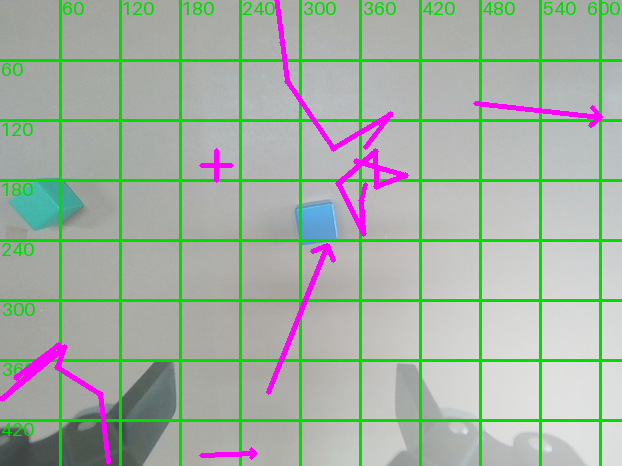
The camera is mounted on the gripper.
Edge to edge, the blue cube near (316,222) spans 5.1 centimetres.
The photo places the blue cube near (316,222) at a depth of 48.2 centimetres.
